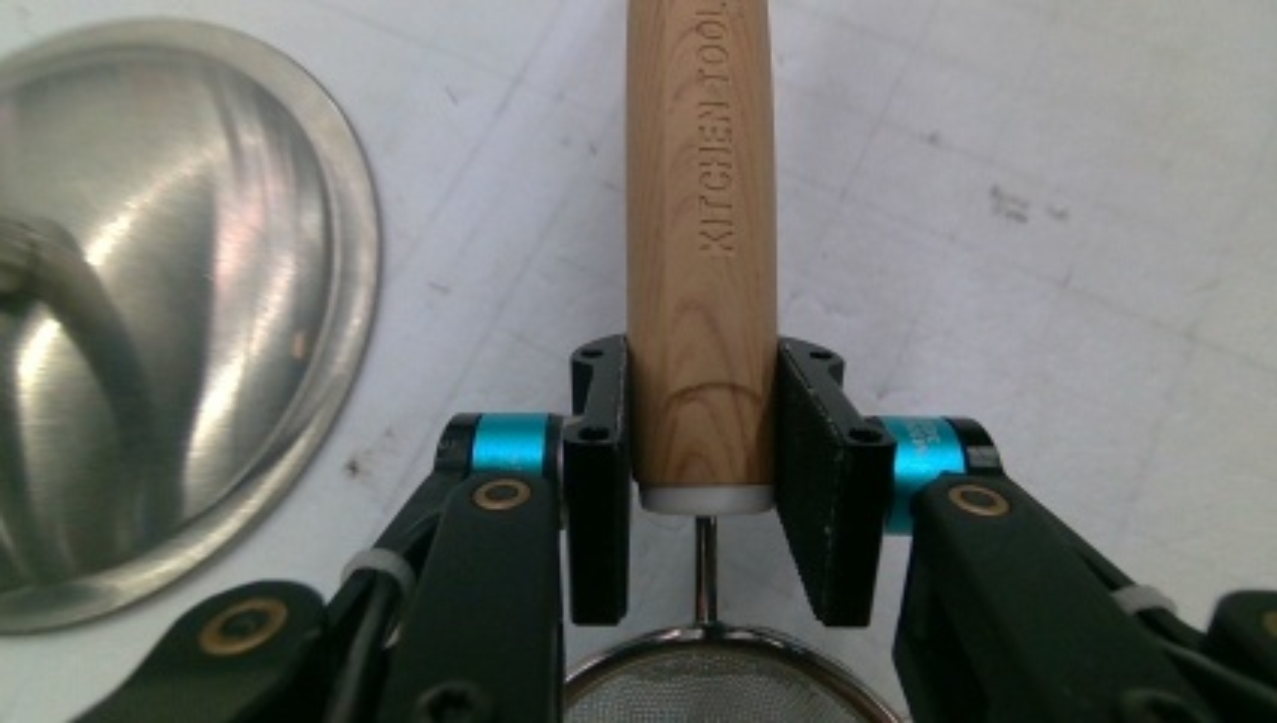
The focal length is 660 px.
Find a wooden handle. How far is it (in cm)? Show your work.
Pixel: (703, 155)
Edge pixels: (630, 257), (775, 257)
Span in the image = 775 - 630 = 145 px
True span ≈ 1.9 cm
Depth = focal length · true span / span in the image = 660 · 1.9 / 145 = 8.6 cm
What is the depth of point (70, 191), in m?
0.154
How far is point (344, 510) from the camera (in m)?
0.136
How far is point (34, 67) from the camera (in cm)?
16.6
